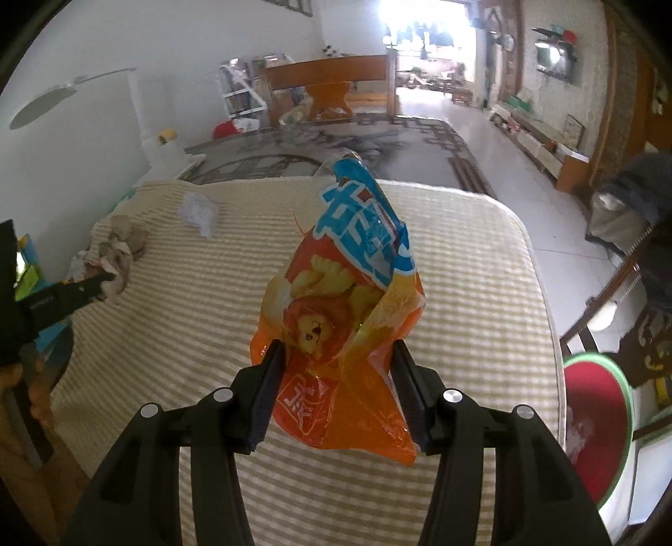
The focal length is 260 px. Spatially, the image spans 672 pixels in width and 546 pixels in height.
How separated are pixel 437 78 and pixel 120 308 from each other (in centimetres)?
531.3

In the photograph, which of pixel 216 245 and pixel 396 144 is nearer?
pixel 216 245

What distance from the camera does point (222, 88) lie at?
83.3 cm

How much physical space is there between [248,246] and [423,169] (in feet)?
0.98

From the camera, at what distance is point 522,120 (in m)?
1.90

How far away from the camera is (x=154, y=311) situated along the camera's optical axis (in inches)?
9.94

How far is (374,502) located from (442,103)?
4.85 metres

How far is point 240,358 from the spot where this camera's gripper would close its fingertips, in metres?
0.12

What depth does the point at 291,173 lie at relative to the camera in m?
0.41

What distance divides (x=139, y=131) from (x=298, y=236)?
0.63 m

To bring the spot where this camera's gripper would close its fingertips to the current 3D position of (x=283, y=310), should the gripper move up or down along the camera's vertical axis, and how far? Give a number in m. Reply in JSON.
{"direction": "up", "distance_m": 0.027}

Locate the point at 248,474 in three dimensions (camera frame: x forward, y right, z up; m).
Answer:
(0.144, -0.065, -0.140)

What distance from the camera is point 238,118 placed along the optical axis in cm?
93.8

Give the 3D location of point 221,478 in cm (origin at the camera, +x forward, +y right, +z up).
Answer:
(4.1, -2.5, -4.3)

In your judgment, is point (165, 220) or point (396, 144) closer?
point (165, 220)

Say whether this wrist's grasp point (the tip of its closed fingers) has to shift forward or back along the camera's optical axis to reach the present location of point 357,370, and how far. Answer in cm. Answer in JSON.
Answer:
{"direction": "back", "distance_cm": 3.7}

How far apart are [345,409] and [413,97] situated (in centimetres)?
504.7

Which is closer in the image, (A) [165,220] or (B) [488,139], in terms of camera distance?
(A) [165,220]

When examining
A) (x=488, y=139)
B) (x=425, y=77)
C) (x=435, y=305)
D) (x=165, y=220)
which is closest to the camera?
(x=435, y=305)

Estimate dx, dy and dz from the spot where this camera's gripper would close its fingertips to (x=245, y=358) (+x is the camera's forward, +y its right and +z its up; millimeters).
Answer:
(77, -79, -28)

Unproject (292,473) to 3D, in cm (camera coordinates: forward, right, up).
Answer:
(14.4, -3.1, -13.3)

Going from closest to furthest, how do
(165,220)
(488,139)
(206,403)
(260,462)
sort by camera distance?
(206,403) → (260,462) → (165,220) → (488,139)

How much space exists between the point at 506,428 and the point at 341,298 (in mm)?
72

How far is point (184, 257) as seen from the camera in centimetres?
30.6

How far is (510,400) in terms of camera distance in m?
0.15

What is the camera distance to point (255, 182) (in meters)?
0.41

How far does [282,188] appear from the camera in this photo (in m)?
0.38
